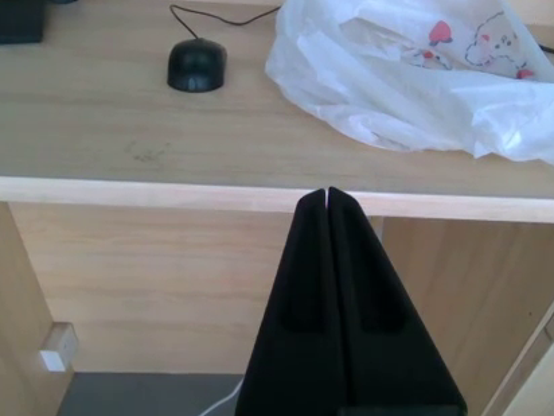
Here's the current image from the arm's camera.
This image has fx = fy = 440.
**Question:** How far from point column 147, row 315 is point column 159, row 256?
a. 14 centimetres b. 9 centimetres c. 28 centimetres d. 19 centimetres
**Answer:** d.

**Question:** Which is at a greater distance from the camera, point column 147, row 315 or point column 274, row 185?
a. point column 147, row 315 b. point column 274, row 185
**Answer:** a.

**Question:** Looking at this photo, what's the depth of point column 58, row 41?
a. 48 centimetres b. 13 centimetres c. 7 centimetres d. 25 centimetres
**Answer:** a.

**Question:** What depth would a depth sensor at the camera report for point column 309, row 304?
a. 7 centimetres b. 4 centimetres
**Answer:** a.

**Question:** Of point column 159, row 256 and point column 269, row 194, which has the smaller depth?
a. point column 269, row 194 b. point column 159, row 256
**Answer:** a.

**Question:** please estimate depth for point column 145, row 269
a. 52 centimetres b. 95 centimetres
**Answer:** b.

